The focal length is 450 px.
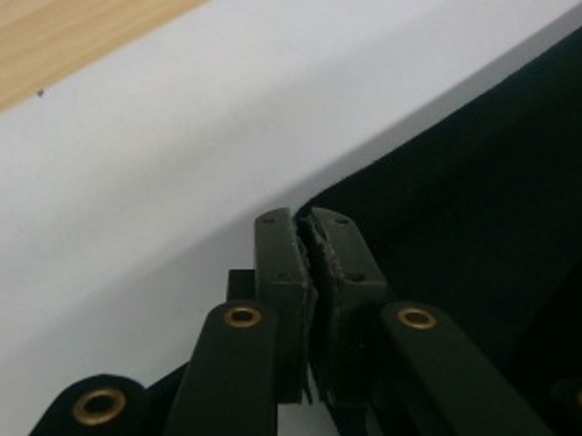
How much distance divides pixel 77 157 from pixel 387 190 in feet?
0.429

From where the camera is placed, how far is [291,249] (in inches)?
3.62

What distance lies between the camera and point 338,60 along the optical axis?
0.213 meters

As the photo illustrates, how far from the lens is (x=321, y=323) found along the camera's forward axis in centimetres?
8.5

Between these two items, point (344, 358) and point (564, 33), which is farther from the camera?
point (564, 33)

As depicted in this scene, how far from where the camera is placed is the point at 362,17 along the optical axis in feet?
0.736

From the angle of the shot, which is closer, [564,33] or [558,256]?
[558,256]

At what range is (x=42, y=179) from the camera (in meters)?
0.182

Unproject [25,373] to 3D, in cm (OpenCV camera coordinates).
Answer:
(-9.6, 5.6, 15.4)

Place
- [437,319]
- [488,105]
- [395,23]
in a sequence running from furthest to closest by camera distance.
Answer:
[395,23], [488,105], [437,319]

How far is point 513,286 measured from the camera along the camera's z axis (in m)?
0.161

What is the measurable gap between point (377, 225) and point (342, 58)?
9.2 cm

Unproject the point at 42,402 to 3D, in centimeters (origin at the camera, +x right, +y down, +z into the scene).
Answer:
(-8.8, 6.5, 15.1)

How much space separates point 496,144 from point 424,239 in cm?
5.5

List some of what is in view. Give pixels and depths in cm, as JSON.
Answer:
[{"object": "black cloth", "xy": [492, 208], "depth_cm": 17.5}]

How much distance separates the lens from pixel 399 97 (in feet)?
0.678

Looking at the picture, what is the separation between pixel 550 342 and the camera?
0.483ft

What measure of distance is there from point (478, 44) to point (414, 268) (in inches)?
4.99
